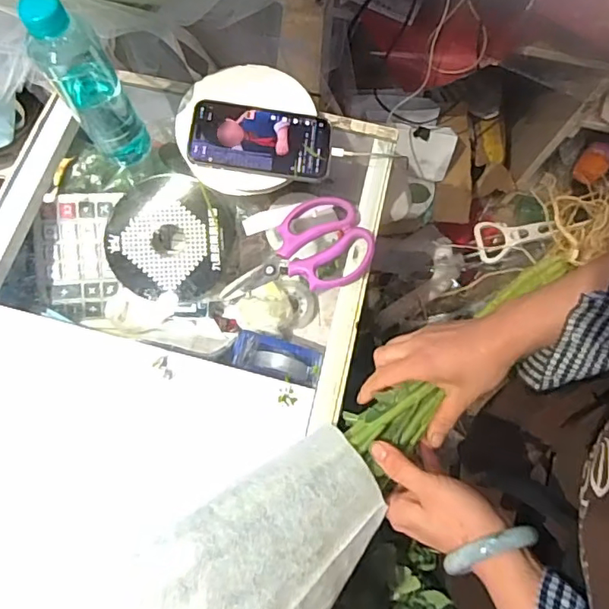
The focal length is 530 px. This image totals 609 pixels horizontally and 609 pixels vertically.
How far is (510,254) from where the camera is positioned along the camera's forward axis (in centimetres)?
114.4

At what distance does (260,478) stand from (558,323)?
0.26 m

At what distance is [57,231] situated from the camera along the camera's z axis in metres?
0.61

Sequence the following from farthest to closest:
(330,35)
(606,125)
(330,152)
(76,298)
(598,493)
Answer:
(606,125), (330,35), (76,298), (330,152), (598,493)

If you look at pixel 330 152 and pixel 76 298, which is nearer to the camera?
pixel 330 152

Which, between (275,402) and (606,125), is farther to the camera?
(606,125)

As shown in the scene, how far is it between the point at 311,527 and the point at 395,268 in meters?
0.85

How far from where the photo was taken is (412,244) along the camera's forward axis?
3.997 feet

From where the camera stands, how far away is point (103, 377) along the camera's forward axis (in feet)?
1.67

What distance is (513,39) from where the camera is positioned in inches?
31.27

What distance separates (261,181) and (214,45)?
23.4cm

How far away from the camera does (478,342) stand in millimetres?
466

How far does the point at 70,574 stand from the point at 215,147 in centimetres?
37.5

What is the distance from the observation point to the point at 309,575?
1.372 ft

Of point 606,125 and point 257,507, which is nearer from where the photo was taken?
point 257,507

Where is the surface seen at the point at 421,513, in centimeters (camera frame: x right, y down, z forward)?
(8.7, 14.9, 43.1)

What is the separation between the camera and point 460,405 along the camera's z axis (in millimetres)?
484

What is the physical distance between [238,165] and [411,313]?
2.560ft

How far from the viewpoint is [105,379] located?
1.665ft

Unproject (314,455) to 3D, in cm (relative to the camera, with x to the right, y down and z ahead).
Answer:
(0.8, 11.2, 44.5)

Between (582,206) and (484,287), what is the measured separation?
616 millimetres

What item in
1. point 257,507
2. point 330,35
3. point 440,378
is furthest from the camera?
point 330,35

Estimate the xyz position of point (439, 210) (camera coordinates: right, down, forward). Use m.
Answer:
(0.287, -0.211, 1.111)
